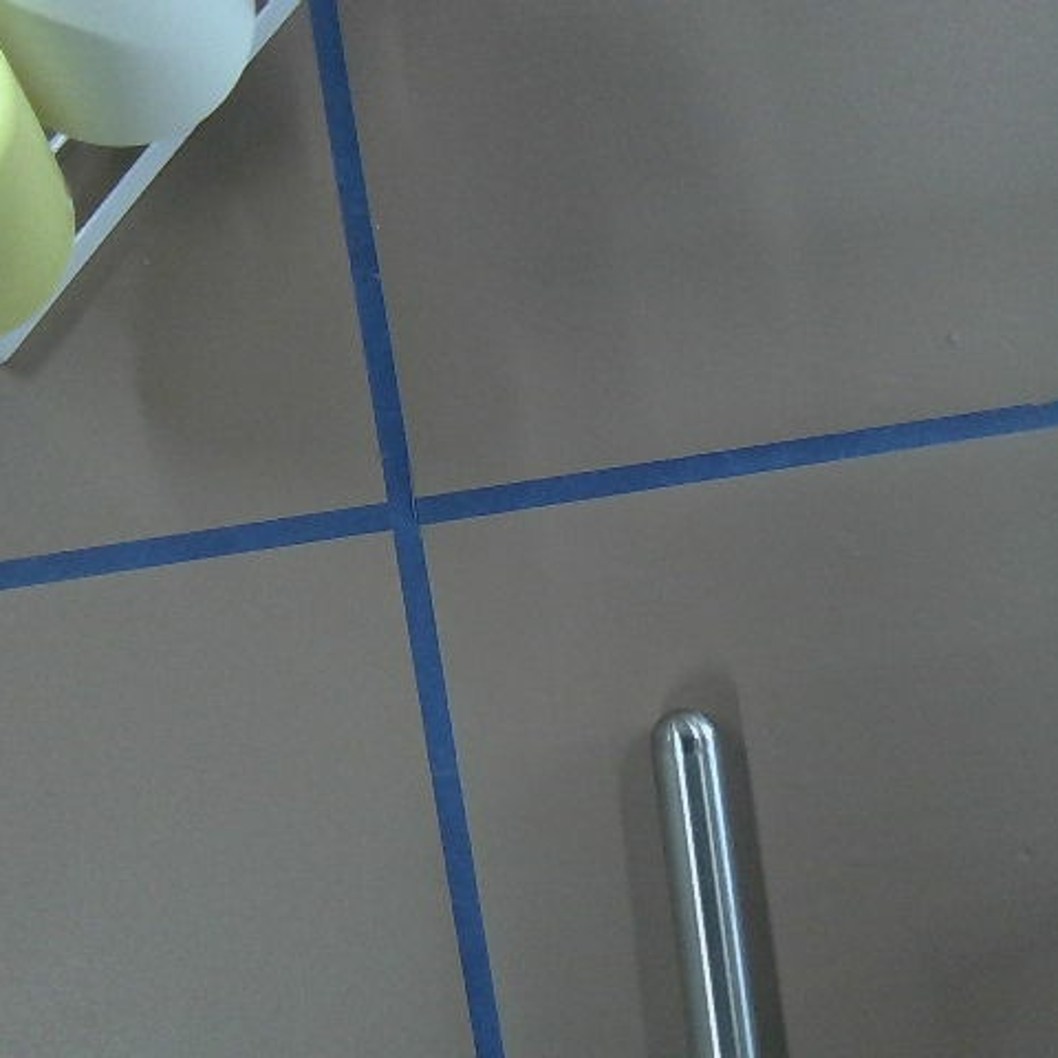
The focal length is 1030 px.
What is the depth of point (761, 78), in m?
0.367
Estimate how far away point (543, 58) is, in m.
0.362
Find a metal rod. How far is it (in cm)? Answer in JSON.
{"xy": [684, 737], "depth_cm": 35.5}
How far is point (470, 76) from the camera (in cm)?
36.0
